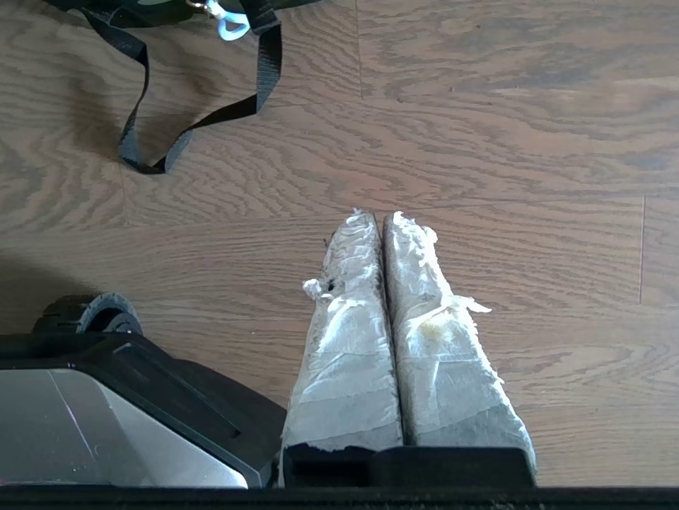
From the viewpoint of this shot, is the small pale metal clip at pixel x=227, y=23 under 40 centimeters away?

nope

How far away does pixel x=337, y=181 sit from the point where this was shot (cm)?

~54.5 centimeters

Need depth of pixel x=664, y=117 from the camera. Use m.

~0.504 meters

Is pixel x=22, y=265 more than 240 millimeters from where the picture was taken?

yep

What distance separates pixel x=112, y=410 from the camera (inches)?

~12.9 inches

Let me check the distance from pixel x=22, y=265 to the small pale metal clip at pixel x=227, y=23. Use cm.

~41.0 centimeters

